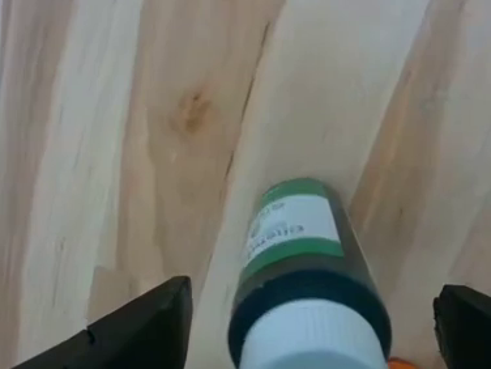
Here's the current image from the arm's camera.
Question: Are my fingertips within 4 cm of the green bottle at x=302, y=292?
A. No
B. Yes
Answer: B. Yes

